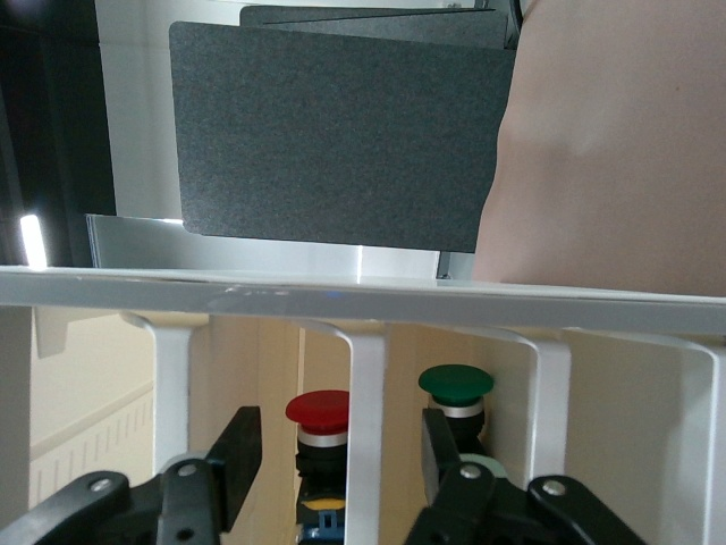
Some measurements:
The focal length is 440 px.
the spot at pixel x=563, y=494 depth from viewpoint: 0.103 metres
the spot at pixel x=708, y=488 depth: 0.162 metres
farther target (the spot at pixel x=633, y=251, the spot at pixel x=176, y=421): The spot at pixel x=633, y=251
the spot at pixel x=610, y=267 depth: 0.282 metres
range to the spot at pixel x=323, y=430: 0.202 metres
